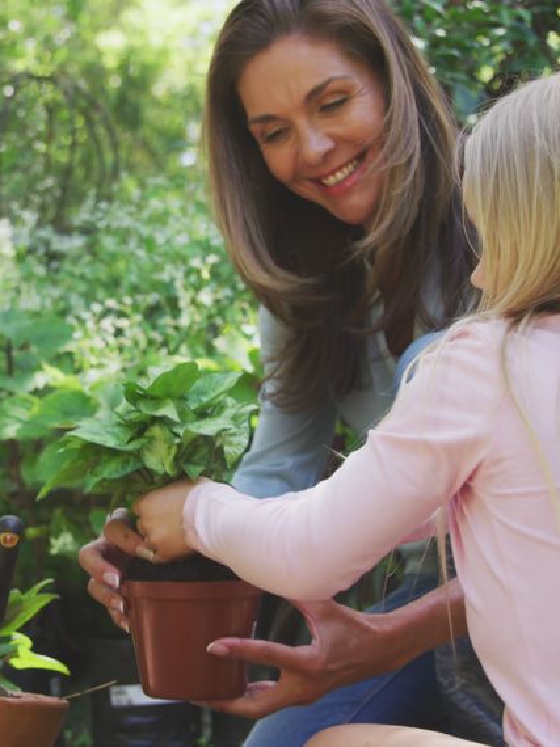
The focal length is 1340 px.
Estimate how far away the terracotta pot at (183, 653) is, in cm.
160.9
